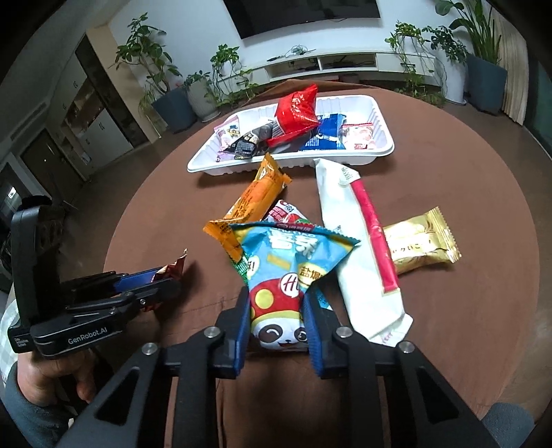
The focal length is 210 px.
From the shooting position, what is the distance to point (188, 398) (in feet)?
0.142

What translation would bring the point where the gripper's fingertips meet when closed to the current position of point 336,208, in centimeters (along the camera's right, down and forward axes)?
(4.5, -6.0, 2.8)

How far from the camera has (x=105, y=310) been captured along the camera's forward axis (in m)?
0.102

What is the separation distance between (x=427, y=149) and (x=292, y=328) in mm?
282

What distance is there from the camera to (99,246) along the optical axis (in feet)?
4.709

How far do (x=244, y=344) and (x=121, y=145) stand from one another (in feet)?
12.959

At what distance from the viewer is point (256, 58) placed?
1.563 metres

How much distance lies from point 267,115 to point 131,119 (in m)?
3.164

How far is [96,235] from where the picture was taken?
1574 mm

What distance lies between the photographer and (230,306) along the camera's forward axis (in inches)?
7.09

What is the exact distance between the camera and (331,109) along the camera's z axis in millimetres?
327

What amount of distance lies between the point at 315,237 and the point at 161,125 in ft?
10.396

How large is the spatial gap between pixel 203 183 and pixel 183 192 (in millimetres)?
39

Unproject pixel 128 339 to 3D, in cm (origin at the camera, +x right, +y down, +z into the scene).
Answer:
(-17.7, 12.2, 18.5)

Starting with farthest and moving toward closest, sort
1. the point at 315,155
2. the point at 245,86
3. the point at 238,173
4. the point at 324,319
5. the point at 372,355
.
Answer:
the point at 245,86
the point at 238,173
the point at 315,155
the point at 324,319
the point at 372,355

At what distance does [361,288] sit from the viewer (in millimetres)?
117

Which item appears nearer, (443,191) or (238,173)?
(443,191)

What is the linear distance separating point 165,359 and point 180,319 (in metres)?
0.139

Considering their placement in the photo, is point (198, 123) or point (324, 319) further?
point (198, 123)

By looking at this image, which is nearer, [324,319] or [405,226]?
[324,319]

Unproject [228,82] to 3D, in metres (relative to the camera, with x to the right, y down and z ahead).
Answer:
(-0.493, -1.612, 1.707)

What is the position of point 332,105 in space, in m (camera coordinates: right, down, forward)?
(0.102, -0.243, 0.322)

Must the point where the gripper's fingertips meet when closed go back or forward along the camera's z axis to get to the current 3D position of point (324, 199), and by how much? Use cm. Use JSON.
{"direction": "forward", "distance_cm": 4.4}

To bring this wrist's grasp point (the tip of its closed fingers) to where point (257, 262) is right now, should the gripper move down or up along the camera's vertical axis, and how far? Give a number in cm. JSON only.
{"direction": "up", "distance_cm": 2.3}

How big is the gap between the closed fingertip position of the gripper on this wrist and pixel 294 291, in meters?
0.027

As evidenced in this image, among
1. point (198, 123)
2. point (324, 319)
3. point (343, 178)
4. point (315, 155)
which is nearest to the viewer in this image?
point (324, 319)

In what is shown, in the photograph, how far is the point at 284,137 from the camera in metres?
0.259
